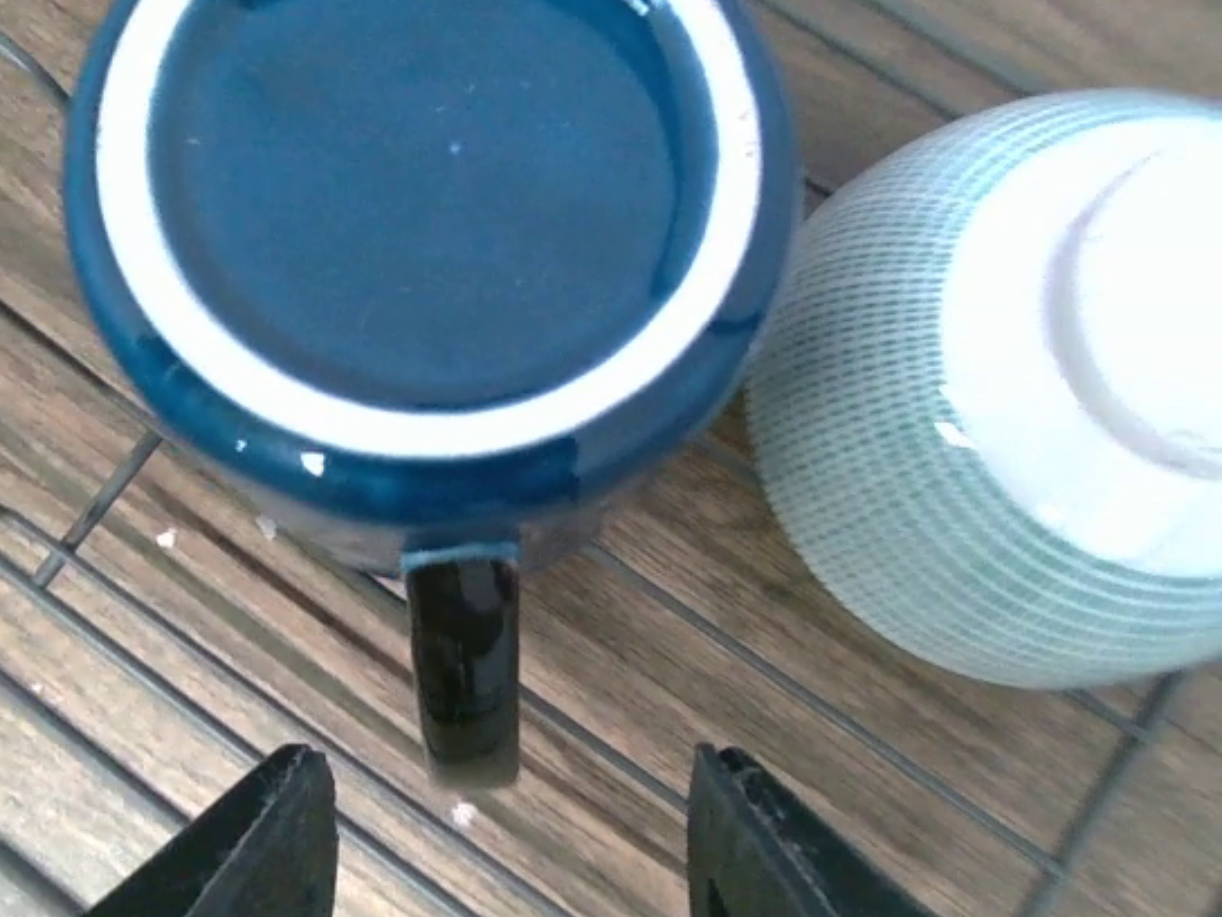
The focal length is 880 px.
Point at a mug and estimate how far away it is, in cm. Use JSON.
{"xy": [425, 239], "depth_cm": 8.9}
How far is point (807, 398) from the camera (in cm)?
15.0
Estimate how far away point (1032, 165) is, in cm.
13.1
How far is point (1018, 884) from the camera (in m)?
0.184
